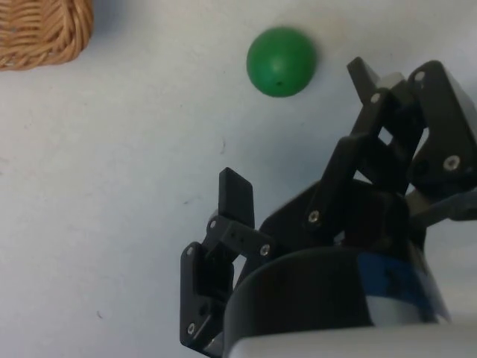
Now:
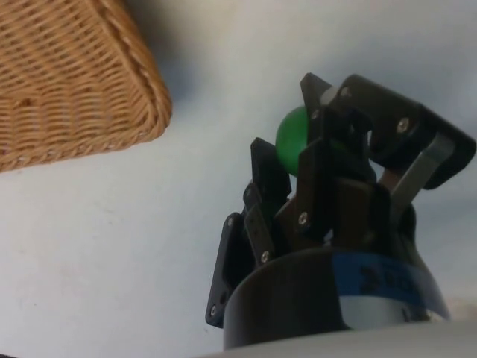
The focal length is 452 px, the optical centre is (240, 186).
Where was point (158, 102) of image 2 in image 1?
[77, 14]
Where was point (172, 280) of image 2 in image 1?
[66, 250]
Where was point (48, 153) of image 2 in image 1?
out of view
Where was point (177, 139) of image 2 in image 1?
[94, 81]
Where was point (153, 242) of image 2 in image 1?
[49, 202]
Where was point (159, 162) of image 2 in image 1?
[70, 106]
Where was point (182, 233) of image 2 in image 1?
[86, 196]
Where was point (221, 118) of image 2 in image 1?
[149, 65]
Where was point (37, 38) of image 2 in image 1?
out of view
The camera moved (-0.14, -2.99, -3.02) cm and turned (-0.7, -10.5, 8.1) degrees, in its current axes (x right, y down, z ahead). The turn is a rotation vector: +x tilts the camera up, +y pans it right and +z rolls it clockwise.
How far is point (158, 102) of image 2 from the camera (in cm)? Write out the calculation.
Match in image 1: (77, 14)
Lens distortion: small
Corrected for the turn = (77, 14) rotated by (0.7, 10.5, -8.1) degrees = (144, 35)
Disparity in y = 35 − 102 = -67 px
Pixels from centre = 35 − 186 = -151 px
Depth = (focal length × move down − pixels from centre × move ahead) ÷ disparity = (452 × (-2.99) − (-151) × (-3.02)) ÷ (-67) = (-1351.48 − 456.02) ÷ (-67) = -1807.5 ÷ (-67) = 27.0 cm
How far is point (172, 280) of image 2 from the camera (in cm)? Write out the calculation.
Match in image 1: (66, 250)
Lens distortion: small
Corrected for the turn = (66, 250) rotated by (0.7, 10.5, -8.1) degrees = (165, 258)
Disparity in y = 258 − 280 = -22 px
Pixels from centre = 258 − 186 = 72 px
Depth = (focal length × move down − pixels from centre × move ahead) ÷ disparity = (452 × (-2.99) − 72 × (-3.02)) ÷ (-22) = (-1351.48 − (-217.44)) ÷ (-22) = -1134.04 ÷ (-22) = 51.5 cm
